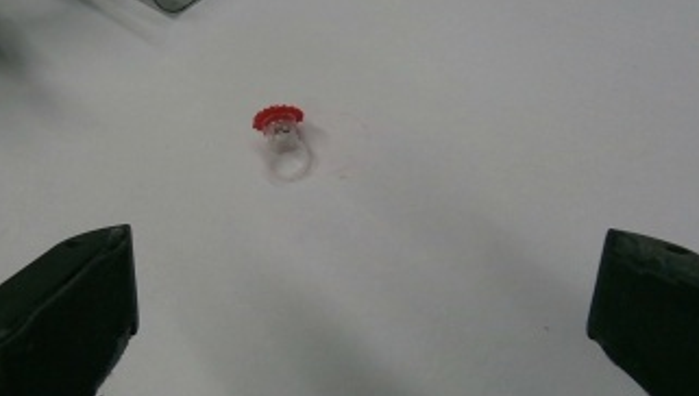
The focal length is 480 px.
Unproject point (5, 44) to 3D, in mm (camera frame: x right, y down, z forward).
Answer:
(-248, -111, 322)

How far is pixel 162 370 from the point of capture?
16.8 centimetres

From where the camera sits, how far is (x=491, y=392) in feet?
0.492

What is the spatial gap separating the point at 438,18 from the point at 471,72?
0.156 feet

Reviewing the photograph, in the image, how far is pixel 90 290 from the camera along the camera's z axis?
0.195 feet

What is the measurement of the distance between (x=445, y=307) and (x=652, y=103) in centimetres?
12.6

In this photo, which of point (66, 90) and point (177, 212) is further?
point (66, 90)

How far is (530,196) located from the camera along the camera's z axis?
18.9cm

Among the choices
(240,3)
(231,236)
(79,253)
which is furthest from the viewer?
(240,3)

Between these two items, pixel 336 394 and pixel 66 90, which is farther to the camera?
pixel 66 90

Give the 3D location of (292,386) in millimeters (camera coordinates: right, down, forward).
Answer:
(-20, 64, 159)

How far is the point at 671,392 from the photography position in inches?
3.05

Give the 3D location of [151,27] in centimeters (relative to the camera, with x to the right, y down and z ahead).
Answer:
(-13.2, -11.3, 30.5)

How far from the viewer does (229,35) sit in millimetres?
284

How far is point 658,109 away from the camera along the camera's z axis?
20.4cm

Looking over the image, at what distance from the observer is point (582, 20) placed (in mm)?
242

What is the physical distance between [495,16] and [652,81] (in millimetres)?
82

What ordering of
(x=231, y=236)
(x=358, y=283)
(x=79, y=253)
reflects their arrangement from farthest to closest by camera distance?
(x=231, y=236), (x=358, y=283), (x=79, y=253)

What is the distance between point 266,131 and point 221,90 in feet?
0.189

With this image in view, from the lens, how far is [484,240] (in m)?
0.181

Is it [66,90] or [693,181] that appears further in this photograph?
[66,90]

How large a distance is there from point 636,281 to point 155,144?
8.64 inches

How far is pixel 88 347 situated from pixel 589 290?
0.156 meters
